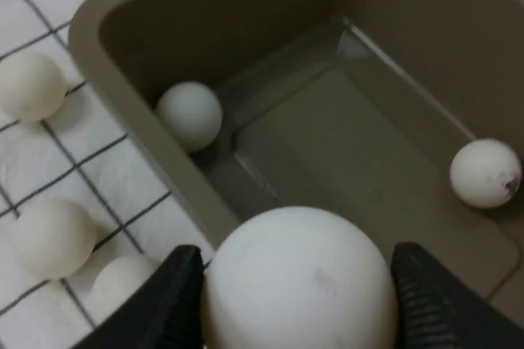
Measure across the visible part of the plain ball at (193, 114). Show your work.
Real size ≈ 4.0 cm
Endpoints: (171, 86), (214, 140)
Size in the image = √((214 - 171)² + (140 - 86)²) = 69 px
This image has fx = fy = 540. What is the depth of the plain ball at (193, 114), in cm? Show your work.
Distance = focal length × real size / size in the image = 540 × 4.0 / 69 = 31.3 cm
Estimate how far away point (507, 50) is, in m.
0.321
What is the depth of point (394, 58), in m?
0.392
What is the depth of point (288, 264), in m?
0.099
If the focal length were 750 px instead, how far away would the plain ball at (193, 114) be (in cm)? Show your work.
Distance = focal length × real size / size in the image = 750 × 4.0 / 69 = 43.5 cm
